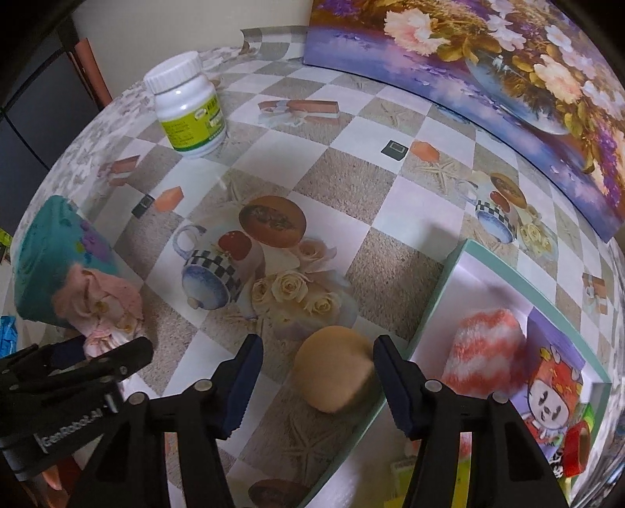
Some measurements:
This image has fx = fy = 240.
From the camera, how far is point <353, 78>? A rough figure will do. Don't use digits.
Twenty-four centimetres.
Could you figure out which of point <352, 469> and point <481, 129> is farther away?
Point <481, 129>.
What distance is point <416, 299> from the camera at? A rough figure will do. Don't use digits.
Fifteen centimetres.
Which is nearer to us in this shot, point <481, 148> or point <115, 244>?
Point <115, 244>.
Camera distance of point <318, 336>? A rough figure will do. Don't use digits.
Twelve centimetres.
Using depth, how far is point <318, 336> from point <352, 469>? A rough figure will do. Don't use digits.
Nine centimetres.
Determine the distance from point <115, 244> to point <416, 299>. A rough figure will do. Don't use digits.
Twenty-six centimetres.
